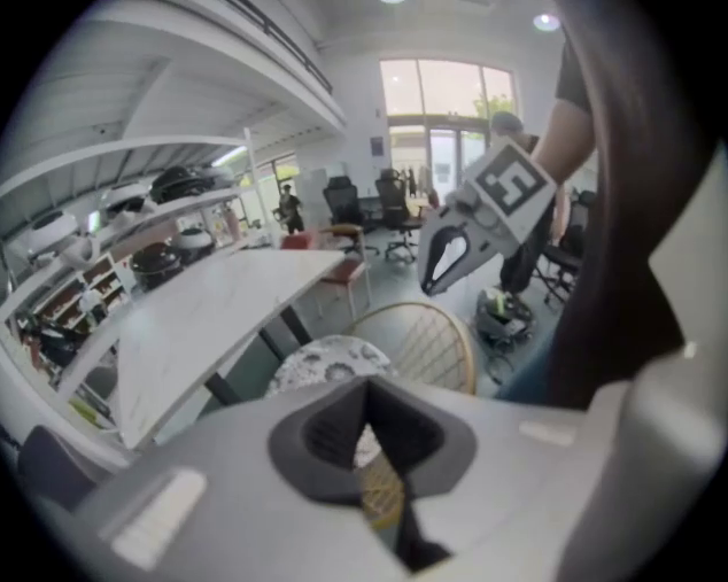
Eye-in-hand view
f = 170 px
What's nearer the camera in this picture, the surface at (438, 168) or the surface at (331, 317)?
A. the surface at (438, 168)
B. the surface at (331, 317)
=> B
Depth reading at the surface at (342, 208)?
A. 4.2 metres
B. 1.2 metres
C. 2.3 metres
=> C
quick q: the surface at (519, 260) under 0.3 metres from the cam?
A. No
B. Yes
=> B
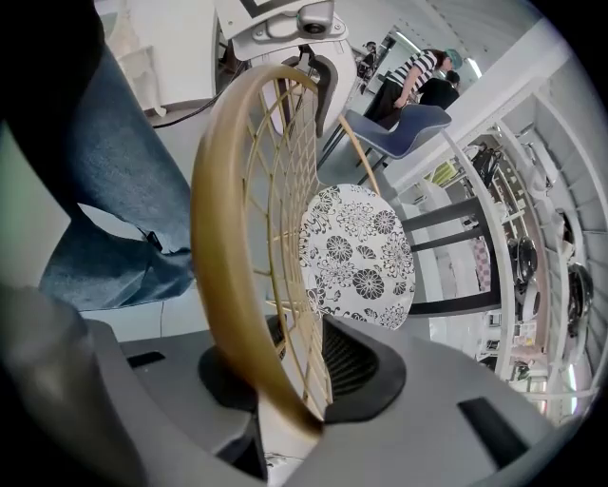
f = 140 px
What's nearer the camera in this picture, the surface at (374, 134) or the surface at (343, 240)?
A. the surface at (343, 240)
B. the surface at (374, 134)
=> A
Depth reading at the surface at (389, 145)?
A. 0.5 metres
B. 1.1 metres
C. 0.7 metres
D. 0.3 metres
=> C
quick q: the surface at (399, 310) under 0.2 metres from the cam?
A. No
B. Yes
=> A
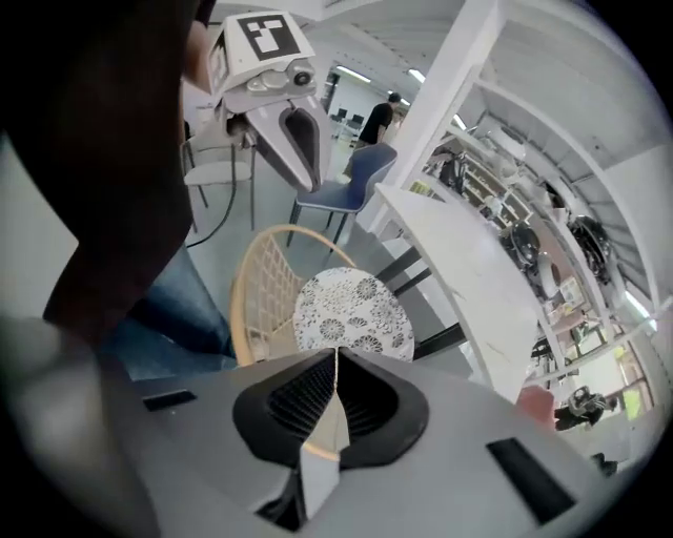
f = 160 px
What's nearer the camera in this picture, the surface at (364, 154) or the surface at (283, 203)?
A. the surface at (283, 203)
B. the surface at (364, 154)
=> B
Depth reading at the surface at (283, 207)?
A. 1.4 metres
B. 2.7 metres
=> A
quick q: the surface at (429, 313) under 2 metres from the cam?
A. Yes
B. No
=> A
